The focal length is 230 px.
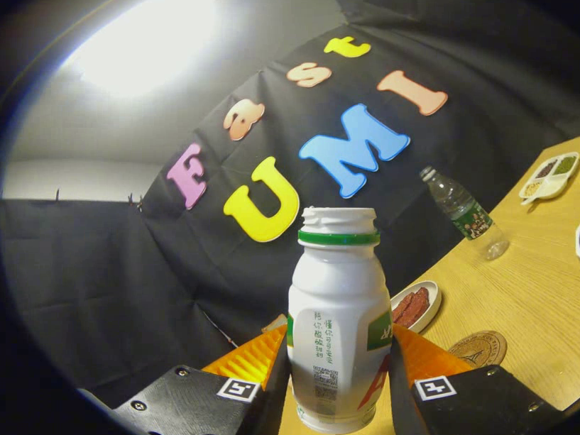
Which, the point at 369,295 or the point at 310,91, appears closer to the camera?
the point at 369,295

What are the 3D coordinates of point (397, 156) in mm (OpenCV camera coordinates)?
(358, -251, 720)

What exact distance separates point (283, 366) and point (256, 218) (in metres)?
0.842

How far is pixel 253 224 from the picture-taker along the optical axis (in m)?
0.922

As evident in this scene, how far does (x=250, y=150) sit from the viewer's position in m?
0.995

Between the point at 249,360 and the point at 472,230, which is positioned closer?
the point at 249,360

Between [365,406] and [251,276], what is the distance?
2.699ft

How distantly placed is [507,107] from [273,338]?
1034mm

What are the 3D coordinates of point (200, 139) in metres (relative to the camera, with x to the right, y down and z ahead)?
(-0.516, -0.493, 1.166)

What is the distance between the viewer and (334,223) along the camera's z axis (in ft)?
0.298

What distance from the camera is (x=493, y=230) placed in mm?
263

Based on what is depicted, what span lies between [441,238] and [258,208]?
689 mm

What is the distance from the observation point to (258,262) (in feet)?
2.897

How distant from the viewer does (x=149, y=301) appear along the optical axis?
2.588ft

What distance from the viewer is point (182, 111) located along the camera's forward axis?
1.348 m

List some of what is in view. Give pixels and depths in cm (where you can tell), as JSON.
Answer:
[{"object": "white plastic bottle", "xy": [338, 323], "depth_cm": 8.3}, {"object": "round coaster", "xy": [478, 348], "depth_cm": 13.0}, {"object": "wooden tabletop", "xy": [541, 302]}]

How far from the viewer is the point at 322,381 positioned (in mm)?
85
